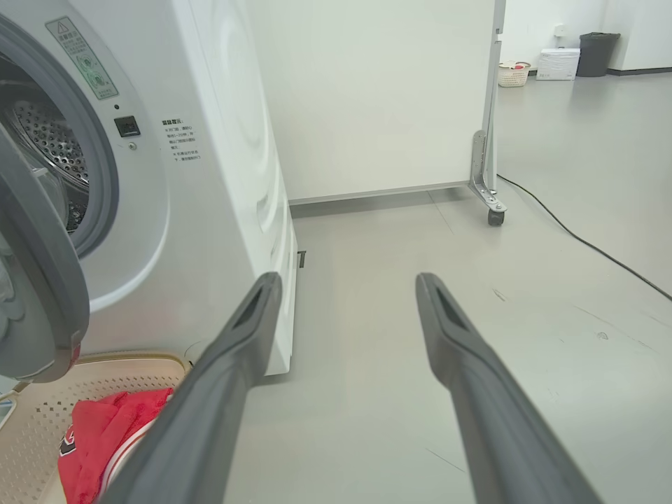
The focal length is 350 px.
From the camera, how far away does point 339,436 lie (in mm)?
501

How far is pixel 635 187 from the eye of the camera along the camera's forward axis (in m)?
1.069

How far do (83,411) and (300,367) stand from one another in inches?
13.17

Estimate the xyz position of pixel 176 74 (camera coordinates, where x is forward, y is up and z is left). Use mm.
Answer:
(337, 169, 152)

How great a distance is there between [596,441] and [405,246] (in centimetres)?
58.6

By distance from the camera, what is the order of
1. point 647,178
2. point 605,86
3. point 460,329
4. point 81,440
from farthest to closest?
point 605,86
point 647,178
point 81,440
point 460,329

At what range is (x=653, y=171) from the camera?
3.788 feet

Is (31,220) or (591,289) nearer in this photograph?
(31,220)

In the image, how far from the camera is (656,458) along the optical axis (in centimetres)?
41.5

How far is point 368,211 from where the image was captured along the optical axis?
3.770 feet

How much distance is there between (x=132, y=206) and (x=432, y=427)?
0.510m

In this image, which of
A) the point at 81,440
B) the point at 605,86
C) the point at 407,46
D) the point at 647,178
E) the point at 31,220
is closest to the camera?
the point at 31,220

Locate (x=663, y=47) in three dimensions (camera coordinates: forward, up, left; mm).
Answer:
(2556, 1539, -2455)

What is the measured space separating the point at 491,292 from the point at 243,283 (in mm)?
538

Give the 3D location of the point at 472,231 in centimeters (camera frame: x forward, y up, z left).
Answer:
(96.1, 5.6, -38.0)

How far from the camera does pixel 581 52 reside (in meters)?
2.685

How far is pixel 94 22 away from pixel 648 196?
1.347 metres

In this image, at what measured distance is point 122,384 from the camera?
51.2 centimetres

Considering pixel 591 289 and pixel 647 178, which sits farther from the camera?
pixel 647 178

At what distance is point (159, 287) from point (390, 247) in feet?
2.048

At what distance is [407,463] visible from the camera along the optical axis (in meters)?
0.456

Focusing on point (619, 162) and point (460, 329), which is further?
point (619, 162)

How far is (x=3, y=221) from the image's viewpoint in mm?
228
